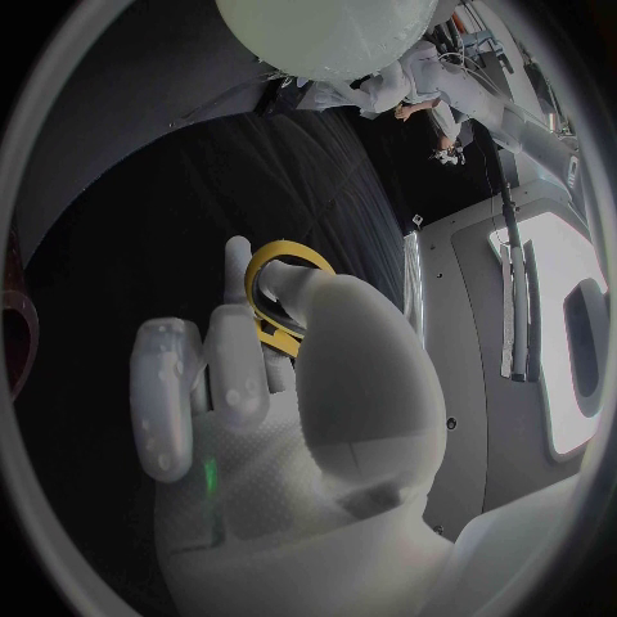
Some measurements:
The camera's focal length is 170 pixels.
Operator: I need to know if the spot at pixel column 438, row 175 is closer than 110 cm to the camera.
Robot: no
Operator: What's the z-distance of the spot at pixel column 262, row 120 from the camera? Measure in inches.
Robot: about 25.9 in
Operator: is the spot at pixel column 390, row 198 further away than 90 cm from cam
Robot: yes
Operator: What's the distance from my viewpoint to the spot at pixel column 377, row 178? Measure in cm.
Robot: about 195.0 cm
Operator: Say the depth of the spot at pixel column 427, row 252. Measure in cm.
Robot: about 191.8 cm
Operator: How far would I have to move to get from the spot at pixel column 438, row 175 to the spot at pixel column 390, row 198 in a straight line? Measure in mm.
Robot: about 808 mm
